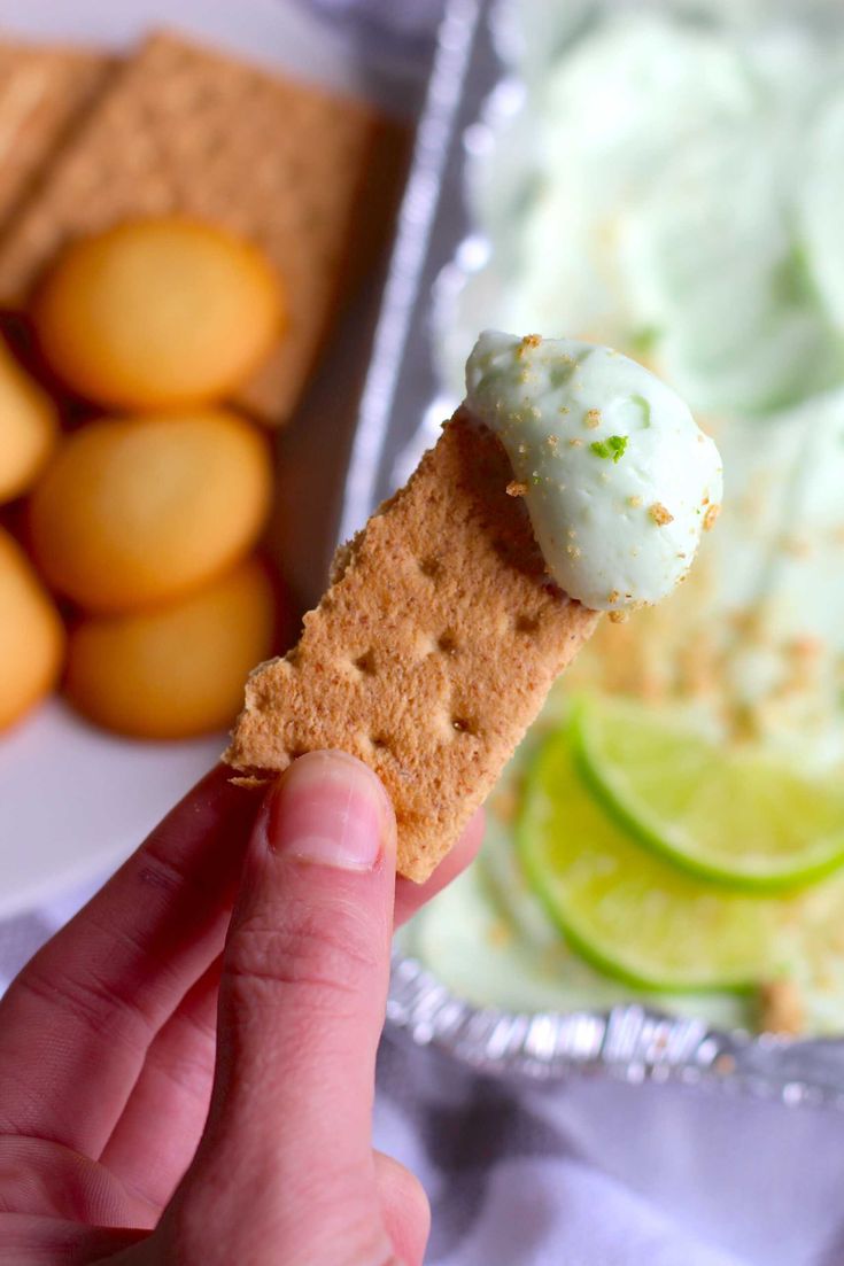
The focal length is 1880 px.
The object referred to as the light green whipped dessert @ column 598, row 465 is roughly 33 mm long.
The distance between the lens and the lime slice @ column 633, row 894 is 315 mm.
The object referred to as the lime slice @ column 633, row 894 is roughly 49 mm long.
